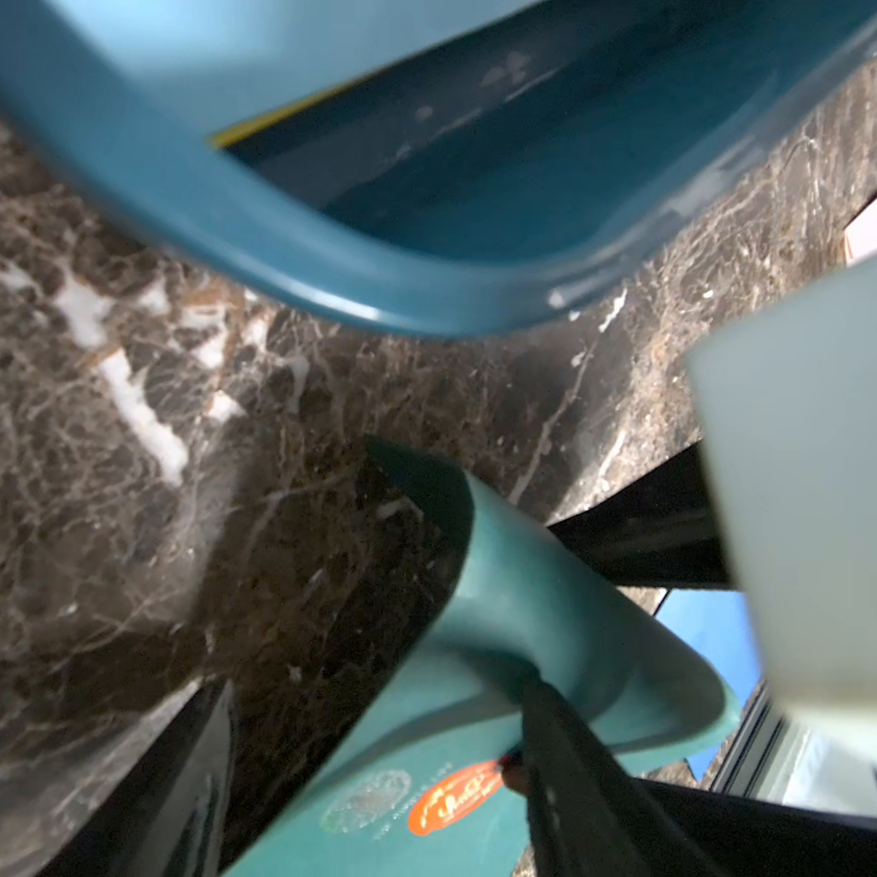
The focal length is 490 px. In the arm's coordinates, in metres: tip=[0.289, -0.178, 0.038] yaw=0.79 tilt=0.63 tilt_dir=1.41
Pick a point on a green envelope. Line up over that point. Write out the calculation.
Green envelope: at (404, 808)
Spot straight below the gripper: (314, 643)
Error right in the picture ≈ 0.010 m
Error up in the picture ≈ -0.028 m
Picture right, in the arm's axes = (cos(yaw), sin(yaw)) = (cos(0.79), sin(0.79)) = (0.704, 0.710)
Picture up, in the arm's axes = (-sin(yaw), cos(yaw)) = (-0.710, 0.704)
Move = error right × picture right + error up × picture up = 0.010 × (0.704, 0.710) + (-0.028) × (-0.710, 0.704) = (0.027, -0.013) m
New position = tip + move = (0.289, -0.178) + (0.027, -0.013) = (0.316, -0.191) m
Distance to move = √(0.027² + (-0.013)²) = 0.030 m
Lined up before moving (within 0.02 m)? 0.030 ≥ 0.02, so no
